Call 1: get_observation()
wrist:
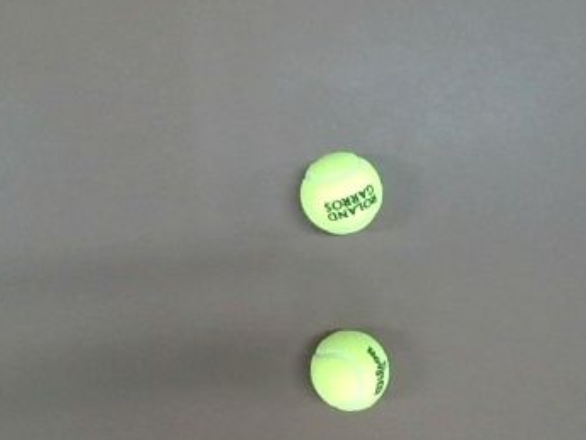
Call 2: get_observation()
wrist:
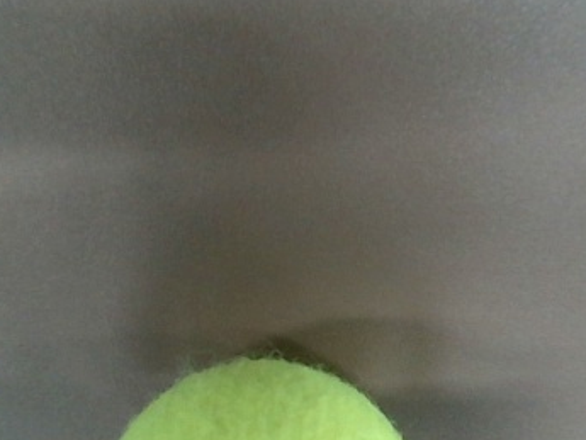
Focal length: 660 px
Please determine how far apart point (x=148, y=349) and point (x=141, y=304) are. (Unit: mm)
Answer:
12mm.
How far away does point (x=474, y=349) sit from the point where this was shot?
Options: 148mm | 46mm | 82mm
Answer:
148mm
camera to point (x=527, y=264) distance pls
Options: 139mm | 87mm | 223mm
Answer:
139mm
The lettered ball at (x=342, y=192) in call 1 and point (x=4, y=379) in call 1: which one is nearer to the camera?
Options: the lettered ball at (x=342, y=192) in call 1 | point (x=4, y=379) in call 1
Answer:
the lettered ball at (x=342, y=192) in call 1
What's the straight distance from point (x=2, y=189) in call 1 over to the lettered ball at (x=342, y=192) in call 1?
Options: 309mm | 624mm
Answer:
309mm
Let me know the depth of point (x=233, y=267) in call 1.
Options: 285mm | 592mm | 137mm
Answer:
592mm
